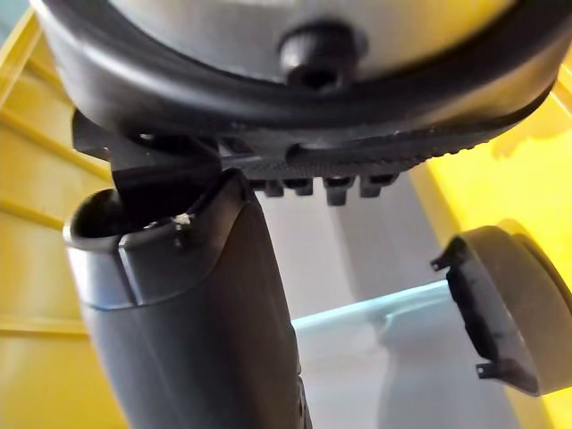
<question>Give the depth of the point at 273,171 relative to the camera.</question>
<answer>3.3 in</answer>
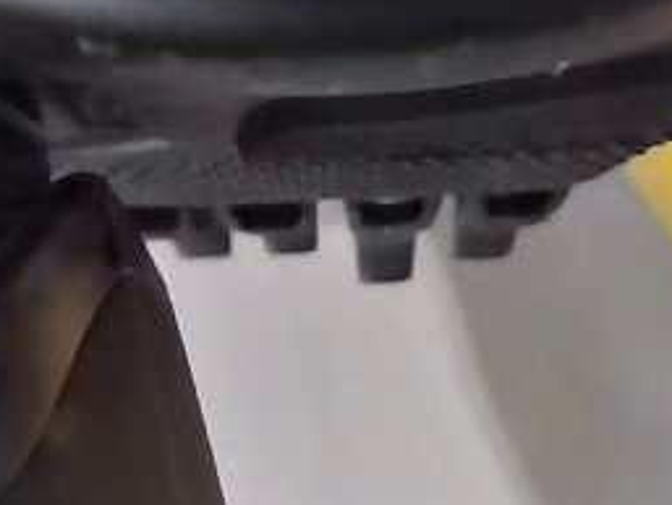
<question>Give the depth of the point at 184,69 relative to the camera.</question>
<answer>2.4 in</answer>
